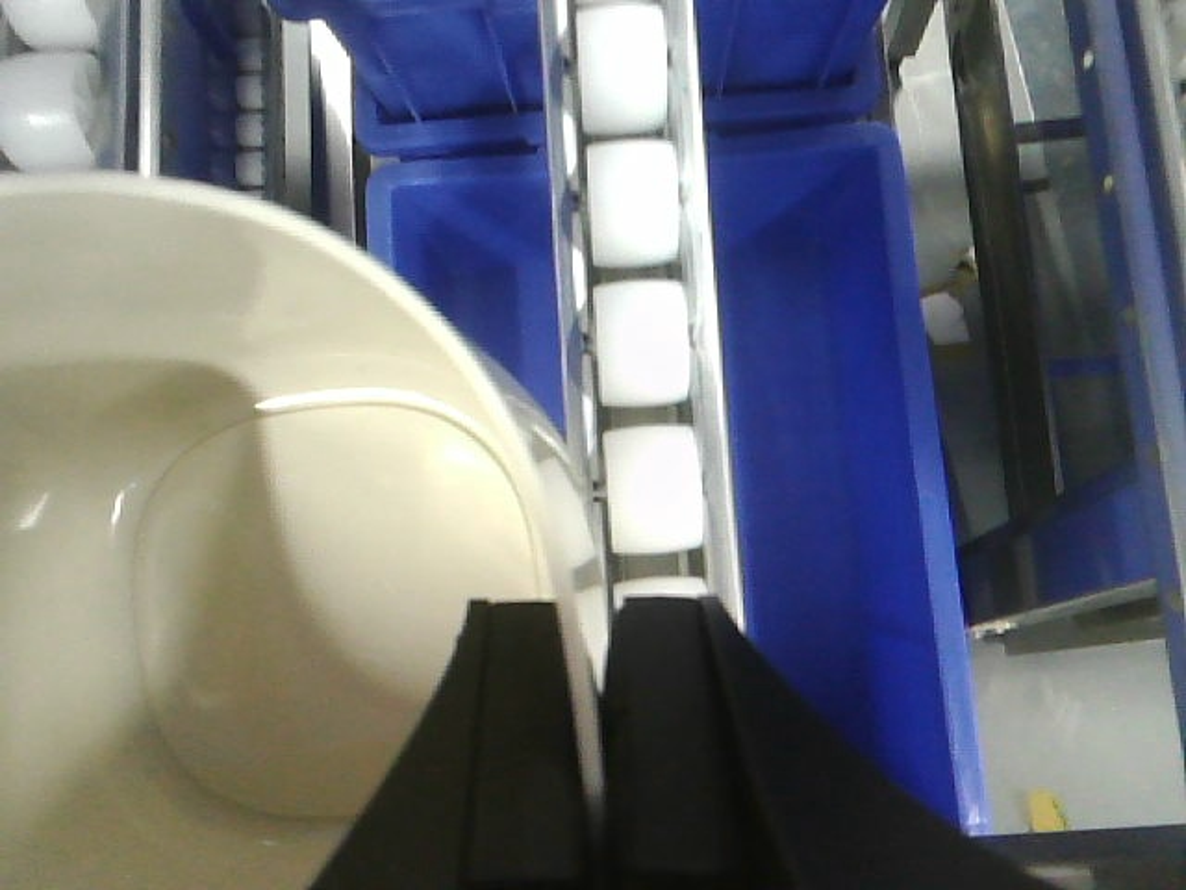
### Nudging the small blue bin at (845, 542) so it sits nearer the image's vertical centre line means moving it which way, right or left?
left

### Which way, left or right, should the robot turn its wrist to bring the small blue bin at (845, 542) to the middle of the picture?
right

